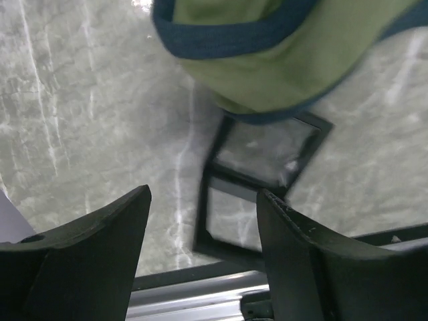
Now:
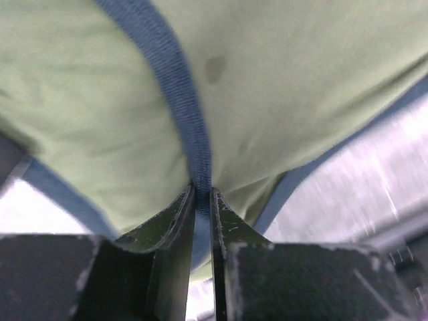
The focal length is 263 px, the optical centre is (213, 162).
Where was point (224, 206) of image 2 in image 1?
on the gripper
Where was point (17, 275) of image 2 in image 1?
on the gripper
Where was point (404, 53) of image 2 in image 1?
out of view
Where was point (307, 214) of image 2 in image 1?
[393, 184]
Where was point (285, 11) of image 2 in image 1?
out of view
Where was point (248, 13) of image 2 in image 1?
out of view
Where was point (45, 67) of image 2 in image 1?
out of view
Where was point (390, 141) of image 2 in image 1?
out of view
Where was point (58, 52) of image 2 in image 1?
out of view
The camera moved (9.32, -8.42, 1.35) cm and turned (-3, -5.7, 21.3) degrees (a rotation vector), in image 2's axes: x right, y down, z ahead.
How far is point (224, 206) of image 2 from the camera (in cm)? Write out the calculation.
Match in image 1: it moves with the camera, so can't triangulate
Depth by eye ≈ 11.2 cm
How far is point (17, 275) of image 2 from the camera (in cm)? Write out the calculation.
Match in image 1: it moves with the camera, so can't triangulate
Depth by eye ≈ 3.1 cm
